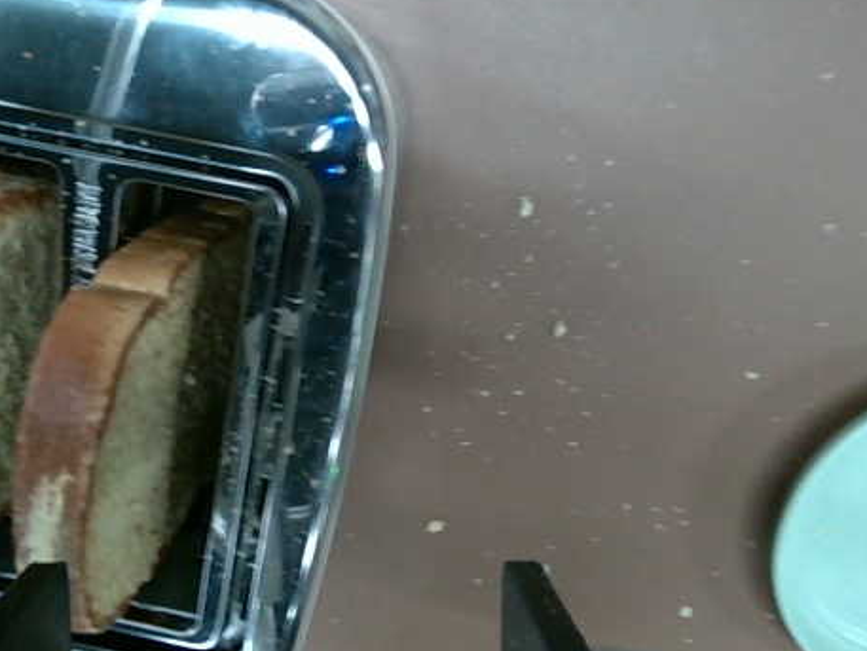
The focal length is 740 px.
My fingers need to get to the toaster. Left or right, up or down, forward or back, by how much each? 3.6cm left / 11.5cm up / 2.1cm forward
